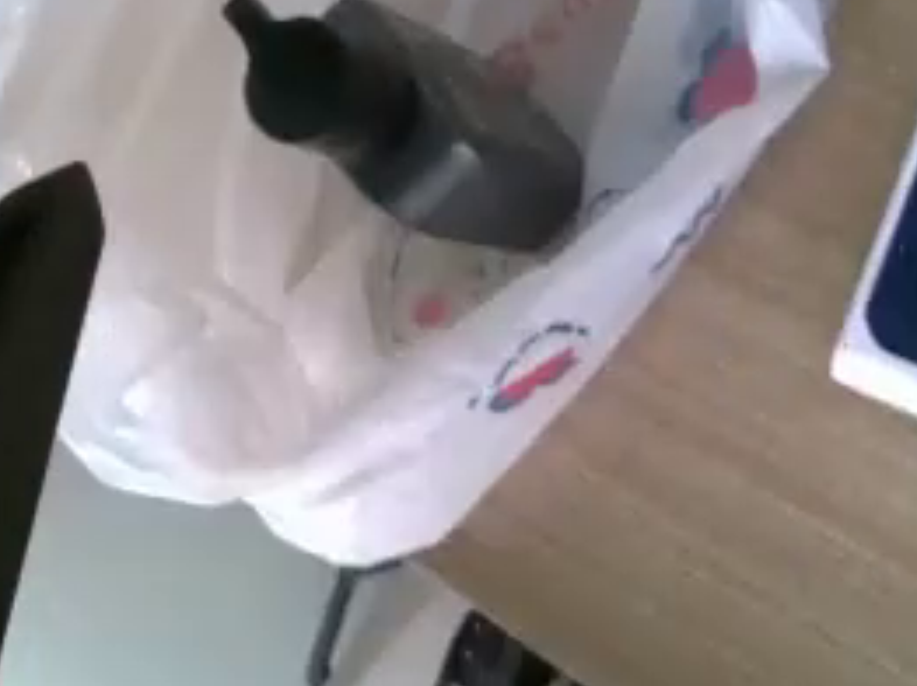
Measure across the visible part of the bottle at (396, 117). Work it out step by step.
Real size ≈ 4.9 cm
Endpoints: (355, 186), (445, 36)
Size in pixels = √((445 − 355)² + (186 − 36)²) = 175 px
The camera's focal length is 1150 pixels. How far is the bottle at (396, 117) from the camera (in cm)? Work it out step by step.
Depth = focal length × real size ÷ size in pixels = 1150 × 4.9 ÷ 175 = 32.2 cm
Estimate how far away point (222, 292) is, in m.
0.375
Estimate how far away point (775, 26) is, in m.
0.308
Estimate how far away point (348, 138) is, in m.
0.285
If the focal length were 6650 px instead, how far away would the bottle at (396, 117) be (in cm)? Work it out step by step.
Depth = focal length × real size ÷ size in pixels = 6650 × 4.9 ÷ 175 = 186.2 cm
